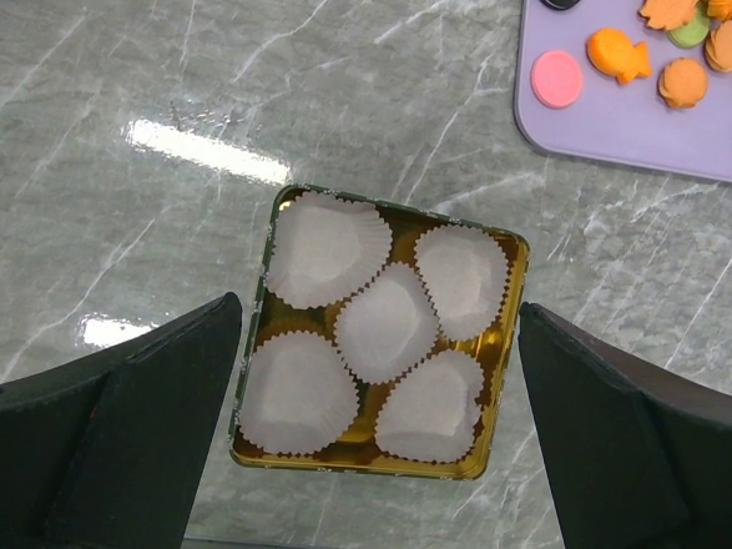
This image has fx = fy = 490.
How far is the gold tin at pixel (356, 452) from the end of the gripper fingers?
A: 4.6 inches
B: 8.7 inches
Answer:
B
Which do the jaws come closer to, the pink disc at pixel (555, 77) or the purple tray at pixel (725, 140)?
A: the pink disc
B: the purple tray
Answer:
A
